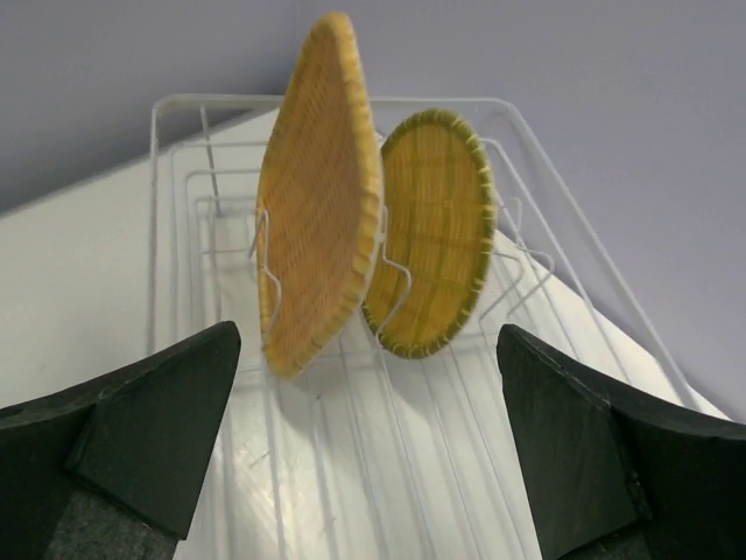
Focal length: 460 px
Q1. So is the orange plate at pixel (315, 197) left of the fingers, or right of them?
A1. Left.

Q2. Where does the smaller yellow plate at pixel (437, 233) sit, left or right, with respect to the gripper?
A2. Right.

